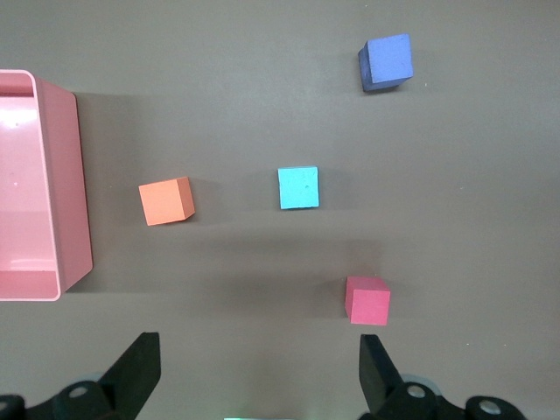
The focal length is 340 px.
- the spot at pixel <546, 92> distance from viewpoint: 532 mm
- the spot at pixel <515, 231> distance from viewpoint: 572 mm
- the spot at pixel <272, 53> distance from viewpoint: 527 mm
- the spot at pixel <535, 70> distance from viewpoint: 527 mm
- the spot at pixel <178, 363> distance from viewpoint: 621 mm
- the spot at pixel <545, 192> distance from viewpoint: 560 mm
